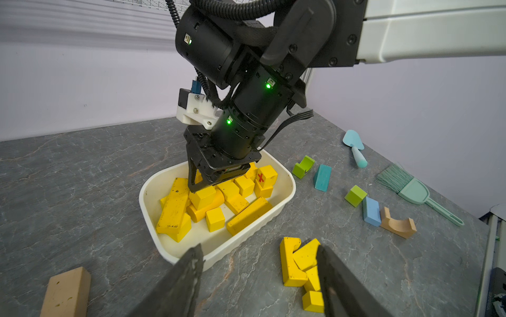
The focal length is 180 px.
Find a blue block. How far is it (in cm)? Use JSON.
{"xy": [371, 211], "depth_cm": 38.6}
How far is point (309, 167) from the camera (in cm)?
45.1
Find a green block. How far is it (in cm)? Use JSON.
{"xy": [303, 167], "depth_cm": 44.4}
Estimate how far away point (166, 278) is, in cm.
7.1
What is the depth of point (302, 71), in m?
0.145
